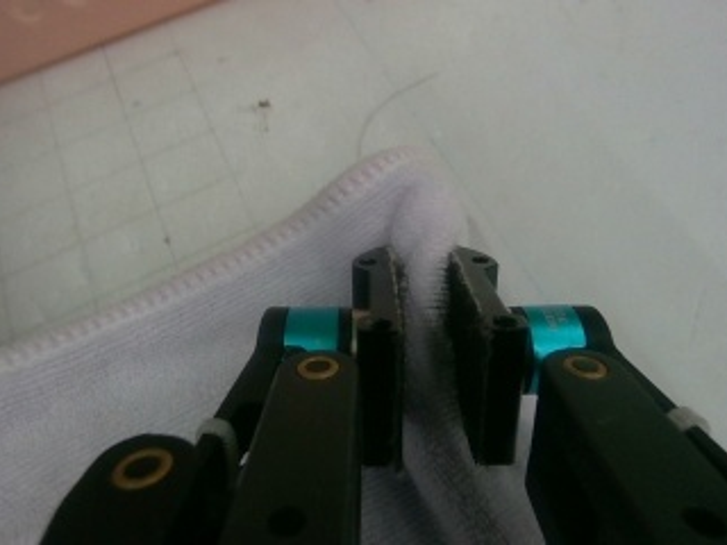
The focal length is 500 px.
Distance of the surface at (x=94, y=330) from the lens? Measure in centimetres. -> 10.7
Depth check: which is nearer the camera, the surface at (x=719, y=373) or the surface at (x=562, y=457)? -> surface at (x=562, y=457)
Estimate depth: the surface at (x=323, y=37). Measure in centimetres. -> 16.7
Let me know whether the surface at (x=364, y=96) is farther from the camera than 9 cm. (yes/no) -> yes
What is the distance between the camera and the surface at (x=37, y=491)? Measure in centimetres. -> 9.6
